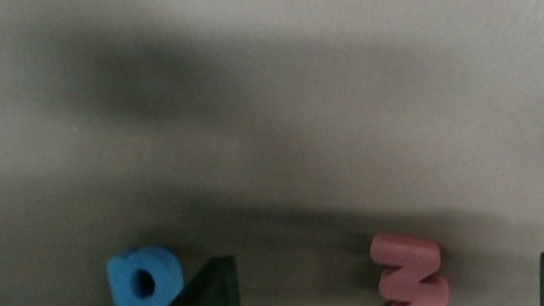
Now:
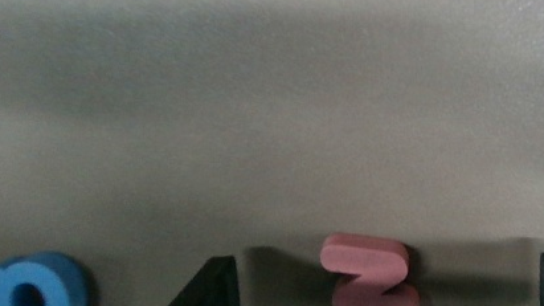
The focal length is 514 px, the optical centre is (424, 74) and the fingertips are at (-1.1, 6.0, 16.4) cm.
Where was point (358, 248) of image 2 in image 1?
[400, 245]
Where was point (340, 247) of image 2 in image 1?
[385, 244]
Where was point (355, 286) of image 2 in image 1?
[397, 276]
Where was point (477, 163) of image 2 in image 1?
[494, 177]
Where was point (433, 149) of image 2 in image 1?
[458, 165]
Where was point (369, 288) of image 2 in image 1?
[409, 277]
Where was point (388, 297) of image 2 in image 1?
[424, 285]
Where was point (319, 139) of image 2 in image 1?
[356, 152]
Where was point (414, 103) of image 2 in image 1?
[442, 128]
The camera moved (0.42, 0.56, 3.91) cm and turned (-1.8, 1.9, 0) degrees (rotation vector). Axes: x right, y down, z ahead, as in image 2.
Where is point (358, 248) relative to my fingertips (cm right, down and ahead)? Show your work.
Same point in image 1: (400, 245)
Lens distortion: small
Corrected for the turn = (400, 245) rotated by (1.8, -1.9, 0) degrees = (383, 228)
Disparity in x = 383 − 358 = 25 px
Pixels from centre = 383 − 424 = -41 px
Depth = (focal length × move right − pixels from centre × move ahead) / disparity = (514 × 0.42 − (-41) × 3.91) / 25 = (215.88 − (-160.31)) / 25 = 376.19 / 25 = 15.0 cm
Right of the camera = (x − centre x) × depth / focal length = (358 − 424) × 15.0 / 514 = -1.9 cm
Down from the camera = (y − centre y) × depth / focal length = (248 − 74) × 15.0 / 514 = 5.1 cm
Offset = (right, down, depth) − fingertips = (-1.9, 5.1, 15.0) − (-1.1, 6.0, 16.4) = (-0.8, -0.9, -1.4) cm
Would closing now pinch that exact spot? maybe
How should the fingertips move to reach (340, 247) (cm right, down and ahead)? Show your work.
Same point in image 1: (385, 244)
Lens distortion: small
Corrected for the turn = (385, 244) rotated by (1.8, -1.9, 0) degrees = (368, 227)
Disparity in x = 368 − 340 = 28 px
Pixels from centre = 368 − 424 = -56 px
Depth = (focal length × move right − pixels from centre × move ahead) / disparity = (514 × 0.42 − (-56) × 3.91) / 28 = (215.88 − (-218.96)) / 28 = 434.84 / 28 = 15.5 cm
Right of the camera = (x − centre x) × depth / focal length = (340 − 424) × 15.5 / 514 = -2.5 cm
Down from the camera = (y − centre y) × depth / focal length = (247 − 74) × 15.5 / 514 = 5.2 cm
Offset = (right, down, depth) − fingertips = (-2.5, 5.2, 15.5) − (-1.1, 6.0, 16.4) = (-1.4, -0.8, -0.9) cm
Would closing now pinch that exact spot? yes
